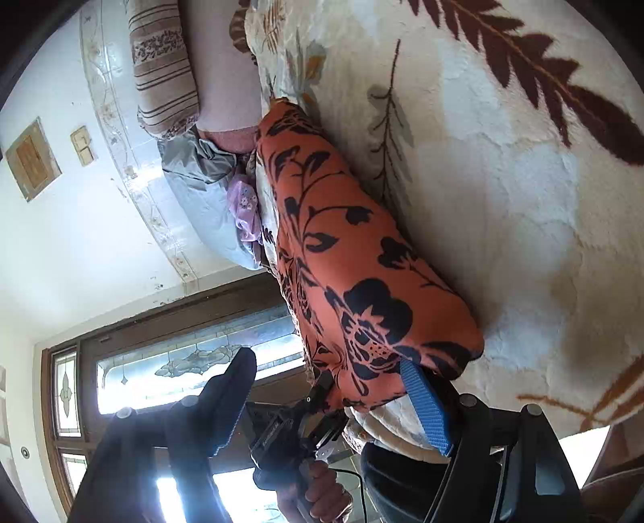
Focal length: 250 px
Q1. Checking: how far is the point at column 361, row 109 from the garment near column 346, row 258? Use a full sentence.
A1. The segment joining the point at column 361, row 109 and the garment near column 346, row 258 has a length of 10.7 centimeters.

Q2. Give me the range from the camera to the point at column 420, row 398. Use a full sentence.
A2. The point at column 420, row 398 has a depth from the camera of 8.7 centimeters.

Q3. Work out how far the point at column 482, row 143 is from the camera's viewpoint. Use a full sentence.
A3. The point at column 482, row 143 has a depth from the camera of 6.5 centimeters.

Q4. How far is the garment near column 346, row 258 from where the picture was taken? Use a full sentence.
A4. Along the camera's viewing axis, the garment near column 346, row 258 is 10.4 centimeters out.

Q5. How much distance separates the camera from the point at column 474, row 309? Use a full sentence.
A5. From the viewpoint of this photo, the point at column 474, row 309 is 9.7 centimeters away.

Q6. In this photo, does the point at column 252, row 317 lie less than 89 centimeters from the point the shot was taken from?
A6. nope

